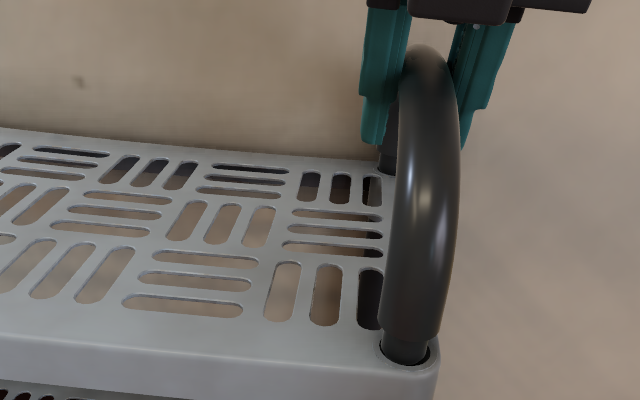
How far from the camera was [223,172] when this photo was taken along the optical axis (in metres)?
0.365

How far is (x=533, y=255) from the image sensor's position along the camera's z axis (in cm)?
41.0

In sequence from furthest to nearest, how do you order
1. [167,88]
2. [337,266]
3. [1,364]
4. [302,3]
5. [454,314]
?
[454,314] > [167,88] > [302,3] > [337,266] > [1,364]

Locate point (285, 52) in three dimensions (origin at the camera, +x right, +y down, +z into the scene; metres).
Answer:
(-0.021, -0.092, 0.374)

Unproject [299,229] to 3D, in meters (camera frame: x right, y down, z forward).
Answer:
(-0.015, 0.021, 0.425)

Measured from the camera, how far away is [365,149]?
394 millimetres

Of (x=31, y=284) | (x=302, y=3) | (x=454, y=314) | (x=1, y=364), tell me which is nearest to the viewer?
(x=1, y=364)

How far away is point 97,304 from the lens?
23.8 cm

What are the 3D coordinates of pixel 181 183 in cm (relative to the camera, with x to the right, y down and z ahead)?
(-9.7, -1.2, 42.2)

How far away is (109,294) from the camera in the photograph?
0.245 m

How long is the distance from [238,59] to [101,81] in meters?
0.096

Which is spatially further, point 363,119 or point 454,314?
point 454,314

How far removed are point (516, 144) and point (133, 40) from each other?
252 millimetres

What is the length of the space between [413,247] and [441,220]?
0.51 inches

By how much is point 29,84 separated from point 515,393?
417 mm

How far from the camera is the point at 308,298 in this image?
0.818ft

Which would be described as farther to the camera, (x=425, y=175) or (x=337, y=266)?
(x=337, y=266)

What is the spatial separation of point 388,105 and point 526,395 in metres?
0.302

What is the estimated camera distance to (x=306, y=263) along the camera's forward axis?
0.274 m

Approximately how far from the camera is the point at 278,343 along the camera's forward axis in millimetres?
222

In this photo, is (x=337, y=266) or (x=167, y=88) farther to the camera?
(x=167, y=88)

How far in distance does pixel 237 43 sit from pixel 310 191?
0.109 metres

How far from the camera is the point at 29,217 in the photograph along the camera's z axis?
451 millimetres
